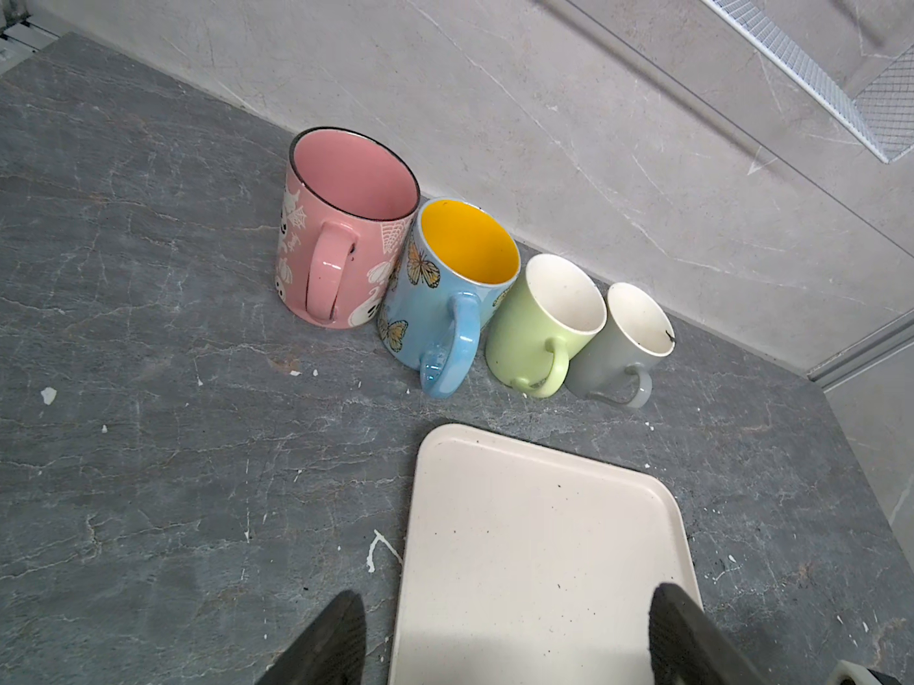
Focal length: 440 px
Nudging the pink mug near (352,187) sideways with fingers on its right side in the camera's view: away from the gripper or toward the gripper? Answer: Away from the gripper.
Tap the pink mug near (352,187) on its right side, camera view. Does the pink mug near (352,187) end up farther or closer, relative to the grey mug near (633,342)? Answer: Farther.
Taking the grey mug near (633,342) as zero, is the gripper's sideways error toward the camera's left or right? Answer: Left.
